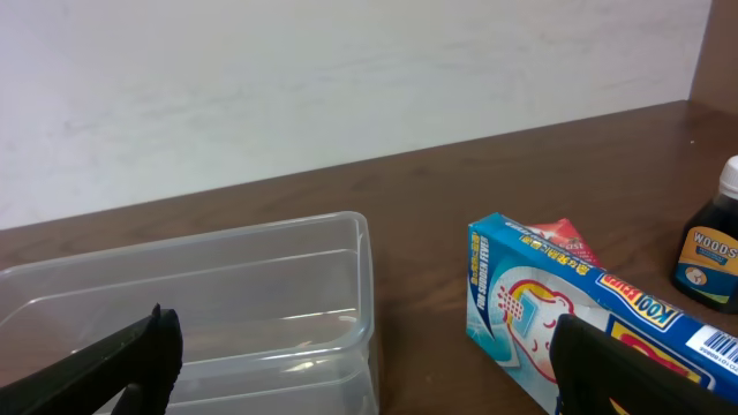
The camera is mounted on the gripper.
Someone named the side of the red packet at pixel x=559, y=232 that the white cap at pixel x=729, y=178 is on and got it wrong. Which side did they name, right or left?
Left.
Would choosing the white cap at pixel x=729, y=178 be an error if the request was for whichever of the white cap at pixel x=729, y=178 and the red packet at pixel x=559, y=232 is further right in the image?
No.
